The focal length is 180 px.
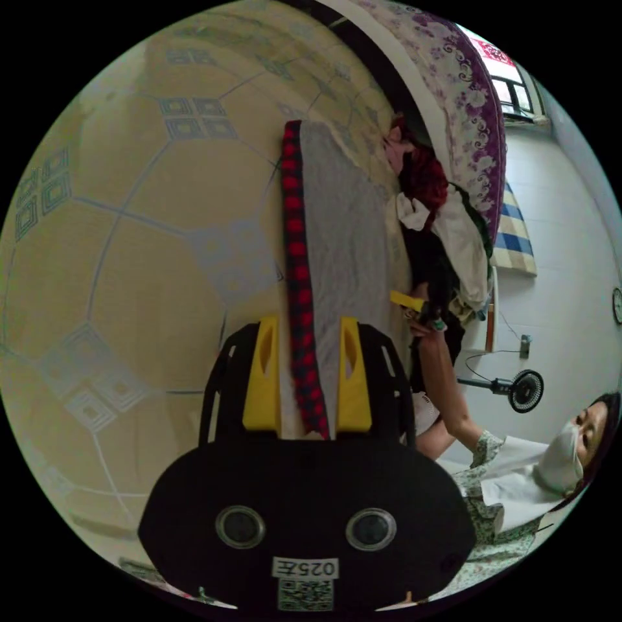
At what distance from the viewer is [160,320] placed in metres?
0.099

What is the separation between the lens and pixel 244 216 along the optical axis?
143 mm

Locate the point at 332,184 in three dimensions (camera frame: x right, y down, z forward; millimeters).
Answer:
(26, -200, 234)

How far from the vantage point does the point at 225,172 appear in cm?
12.1

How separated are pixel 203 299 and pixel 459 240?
92.5 cm

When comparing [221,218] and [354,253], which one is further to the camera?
[354,253]

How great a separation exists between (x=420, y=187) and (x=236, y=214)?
29.49 inches

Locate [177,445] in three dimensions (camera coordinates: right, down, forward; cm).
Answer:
(-11.2, 10.6, 10.1)

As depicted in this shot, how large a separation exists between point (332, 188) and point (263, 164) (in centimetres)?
12.5

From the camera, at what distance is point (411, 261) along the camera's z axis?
2.187ft

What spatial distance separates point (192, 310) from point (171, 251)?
1.81 inches

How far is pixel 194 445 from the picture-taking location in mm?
112

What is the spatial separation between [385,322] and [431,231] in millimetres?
509

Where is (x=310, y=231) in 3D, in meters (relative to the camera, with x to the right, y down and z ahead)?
(-0.005, -0.103, 0.209)

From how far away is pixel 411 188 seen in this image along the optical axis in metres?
0.552

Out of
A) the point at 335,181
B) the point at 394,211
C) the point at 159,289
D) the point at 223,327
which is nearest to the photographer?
the point at 159,289

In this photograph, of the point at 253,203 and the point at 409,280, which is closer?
the point at 253,203

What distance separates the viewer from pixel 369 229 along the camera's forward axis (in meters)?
0.332

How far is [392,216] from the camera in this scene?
478mm

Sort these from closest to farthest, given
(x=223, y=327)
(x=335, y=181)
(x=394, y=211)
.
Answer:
(x=223, y=327) → (x=335, y=181) → (x=394, y=211)

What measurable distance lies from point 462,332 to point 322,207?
1.031m

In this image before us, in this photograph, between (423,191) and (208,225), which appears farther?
(423,191)

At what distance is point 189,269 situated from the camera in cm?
11.3
